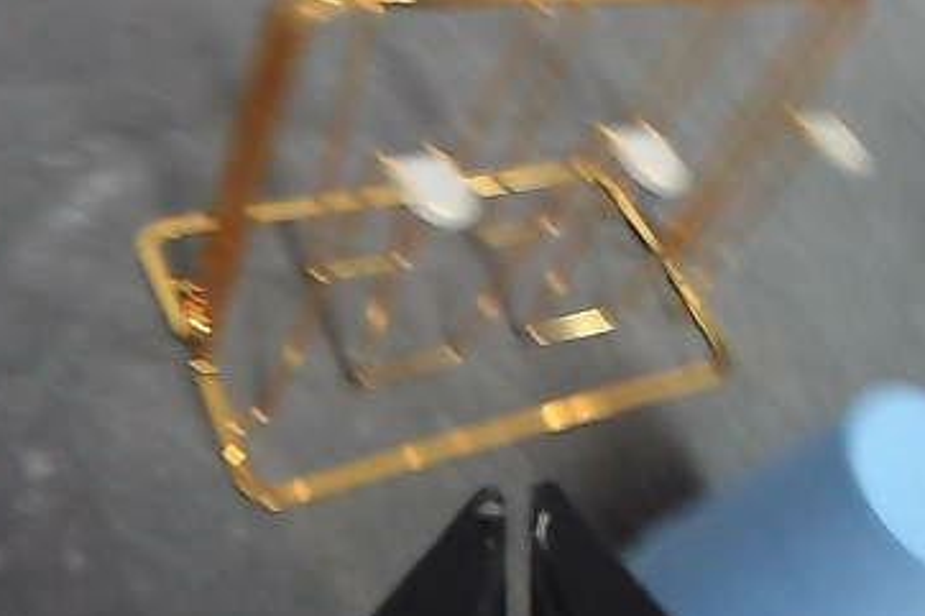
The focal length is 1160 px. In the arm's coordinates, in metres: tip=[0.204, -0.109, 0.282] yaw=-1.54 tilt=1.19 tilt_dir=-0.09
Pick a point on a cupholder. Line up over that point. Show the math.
Cupholder: at (451, 205)
Going straight down, the gripper lands: below the image
Error right in the image ≈ 0.013 m
Error up in the image ≈ 0.178 m
Image right, in the arm's axes = (cos(yaw), sin(yaw)) = (cos(-1.54), sin(-1.54)) = (0.031, -1.000)
Image up, in the arm's axes = (-sin(yaw), cos(yaw)) = (1.000, 0.031)
Move = error right * image right + error up * image up = 0.013 * (0.031, -1.000) + 0.178 * (1.000, 0.031) = (0.178, -0.007) m
New position = tip + move = (0.204, -0.109) + (0.178, -0.007) = (0.382, -0.116) m
Length of the move = sqrt(0.178^2 + (-0.007)^2) = 0.178 m
Lined up before the move (within 0.02 m)? 0.178 >= 0.02, so no
